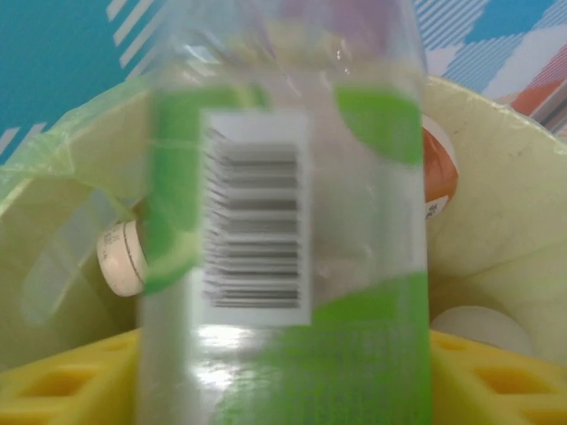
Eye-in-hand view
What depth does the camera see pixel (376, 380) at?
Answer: Pixel (376, 380) sits about 62 millimetres away.
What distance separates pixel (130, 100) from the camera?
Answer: I'd say 129 millimetres.
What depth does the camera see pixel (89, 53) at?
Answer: Somewhere near 164 millimetres.
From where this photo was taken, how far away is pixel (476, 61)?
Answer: 321 millimetres or so.
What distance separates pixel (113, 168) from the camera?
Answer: Roughly 134 millimetres.
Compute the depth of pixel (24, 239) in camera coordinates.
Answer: Close to 113 millimetres.
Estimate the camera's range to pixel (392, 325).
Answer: I'd say 65 millimetres.
